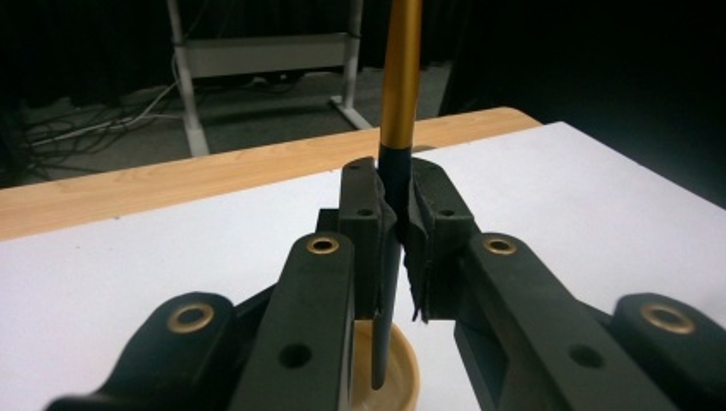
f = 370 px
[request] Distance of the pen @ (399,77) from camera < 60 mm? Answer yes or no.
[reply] no
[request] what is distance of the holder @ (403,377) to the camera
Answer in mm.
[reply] 162 mm
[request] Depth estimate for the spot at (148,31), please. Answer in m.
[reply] 1.600 m
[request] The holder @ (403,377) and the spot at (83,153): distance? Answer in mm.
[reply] 1710 mm
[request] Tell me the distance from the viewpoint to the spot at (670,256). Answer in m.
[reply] 0.357 m
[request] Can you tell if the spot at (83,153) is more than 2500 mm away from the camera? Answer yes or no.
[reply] no
